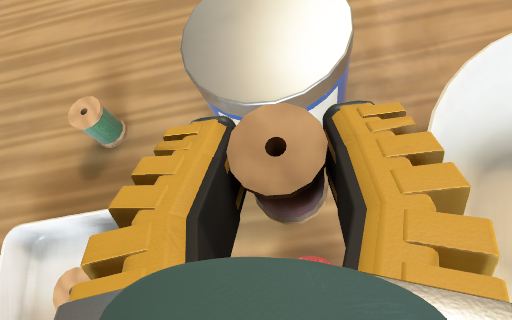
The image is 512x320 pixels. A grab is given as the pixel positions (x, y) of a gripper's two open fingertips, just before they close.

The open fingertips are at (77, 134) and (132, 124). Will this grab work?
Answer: Yes

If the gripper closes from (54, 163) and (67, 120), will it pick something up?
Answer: No

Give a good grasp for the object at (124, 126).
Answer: [[86, 148], [123, 106]]

